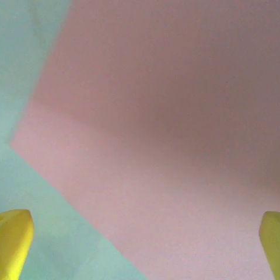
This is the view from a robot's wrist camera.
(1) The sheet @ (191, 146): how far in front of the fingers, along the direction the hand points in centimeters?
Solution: 2.9 centimeters
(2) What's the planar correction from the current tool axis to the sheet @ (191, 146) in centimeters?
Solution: Right by 2.2 centimeters, up by 2.0 centimeters
